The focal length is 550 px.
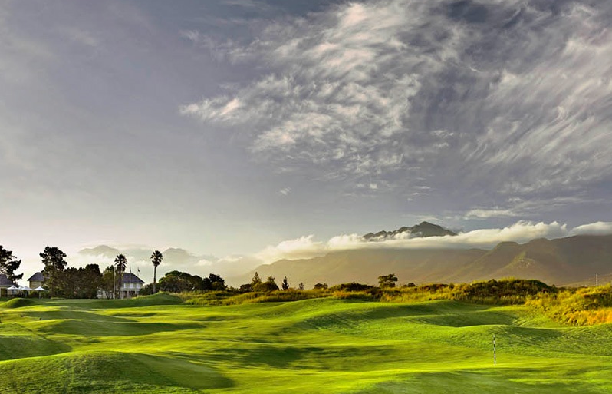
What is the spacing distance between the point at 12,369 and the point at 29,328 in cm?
2083

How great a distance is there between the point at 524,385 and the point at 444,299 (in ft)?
119

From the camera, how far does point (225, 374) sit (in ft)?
68.9

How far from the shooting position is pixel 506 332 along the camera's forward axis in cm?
3681

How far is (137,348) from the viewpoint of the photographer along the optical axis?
27.9 metres

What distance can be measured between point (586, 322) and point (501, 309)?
406 inches

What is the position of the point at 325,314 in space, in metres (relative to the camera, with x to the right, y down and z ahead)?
(1.62, 10.41, 47.94)

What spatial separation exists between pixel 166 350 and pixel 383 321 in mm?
23066

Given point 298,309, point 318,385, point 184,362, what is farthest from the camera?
point 298,309

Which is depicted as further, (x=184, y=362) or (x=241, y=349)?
(x=241, y=349)

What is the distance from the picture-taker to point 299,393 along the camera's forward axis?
55.6 feet

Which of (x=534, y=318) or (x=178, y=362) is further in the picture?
(x=534, y=318)

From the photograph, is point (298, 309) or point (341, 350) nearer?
point (341, 350)

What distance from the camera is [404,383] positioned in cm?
1904

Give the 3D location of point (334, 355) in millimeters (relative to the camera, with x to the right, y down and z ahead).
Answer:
(1542, 8862, 30353)

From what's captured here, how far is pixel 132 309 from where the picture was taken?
67.0 metres

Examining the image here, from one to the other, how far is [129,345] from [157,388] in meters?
14.8

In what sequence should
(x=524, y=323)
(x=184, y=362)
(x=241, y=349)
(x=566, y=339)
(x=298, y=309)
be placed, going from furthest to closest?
(x=298, y=309) → (x=524, y=323) → (x=566, y=339) → (x=241, y=349) → (x=184, y=362)

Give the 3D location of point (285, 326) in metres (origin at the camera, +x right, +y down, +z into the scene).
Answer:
(-1.68, 10.34, 42.86)

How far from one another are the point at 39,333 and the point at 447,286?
49052 millimetres

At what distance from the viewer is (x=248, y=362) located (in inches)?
1050

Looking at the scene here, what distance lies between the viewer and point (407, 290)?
70018 mm

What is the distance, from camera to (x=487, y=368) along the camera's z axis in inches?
959
